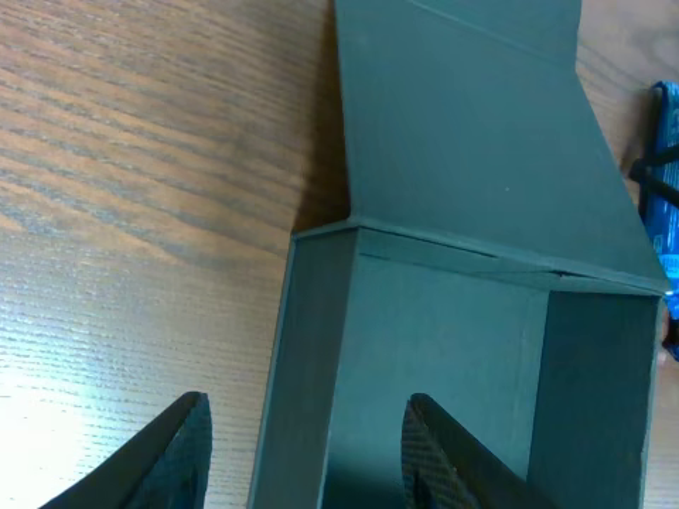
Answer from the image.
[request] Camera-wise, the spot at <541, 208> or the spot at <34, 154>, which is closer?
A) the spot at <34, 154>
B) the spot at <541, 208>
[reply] A)
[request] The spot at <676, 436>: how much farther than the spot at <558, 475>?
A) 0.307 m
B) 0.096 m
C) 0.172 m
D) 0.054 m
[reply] B)
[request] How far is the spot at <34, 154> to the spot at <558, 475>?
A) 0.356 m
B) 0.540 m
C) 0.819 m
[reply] A)
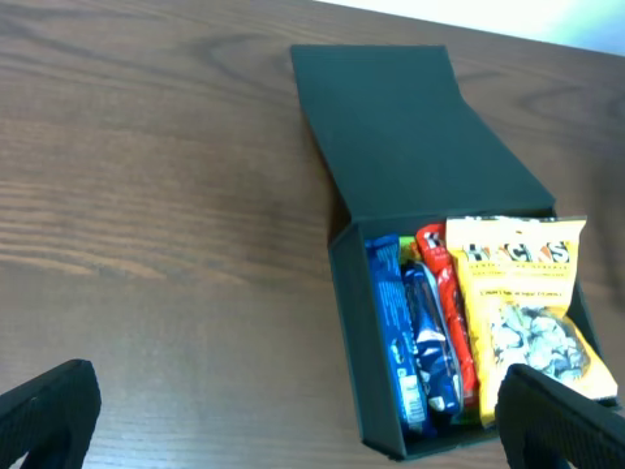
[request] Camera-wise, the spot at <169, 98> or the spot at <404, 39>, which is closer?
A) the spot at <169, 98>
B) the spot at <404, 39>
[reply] A)
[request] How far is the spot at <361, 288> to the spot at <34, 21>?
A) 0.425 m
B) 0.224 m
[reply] A)
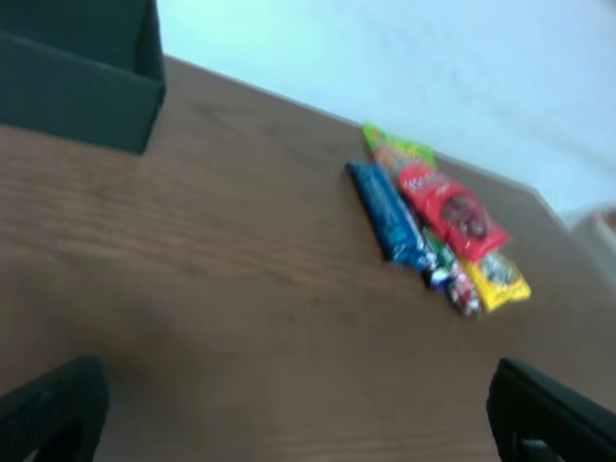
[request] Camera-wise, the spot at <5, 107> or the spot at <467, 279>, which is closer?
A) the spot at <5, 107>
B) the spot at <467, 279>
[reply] A)
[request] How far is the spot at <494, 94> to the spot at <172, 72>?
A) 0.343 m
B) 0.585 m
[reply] B)
